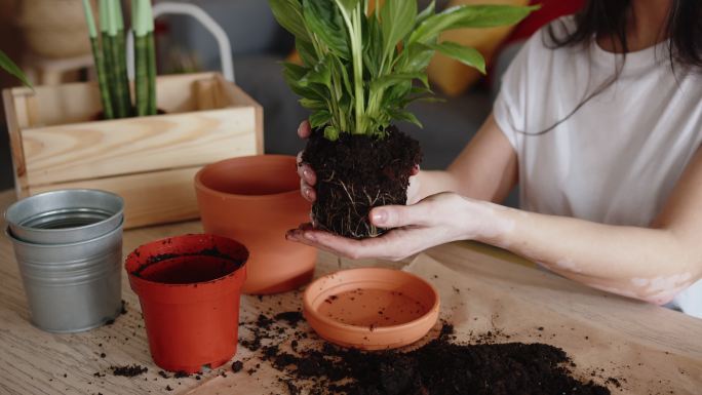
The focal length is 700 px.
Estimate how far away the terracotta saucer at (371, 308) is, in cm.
96.2
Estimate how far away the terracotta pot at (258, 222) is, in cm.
103.6
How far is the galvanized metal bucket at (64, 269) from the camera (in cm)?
91.5
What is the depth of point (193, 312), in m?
0.846
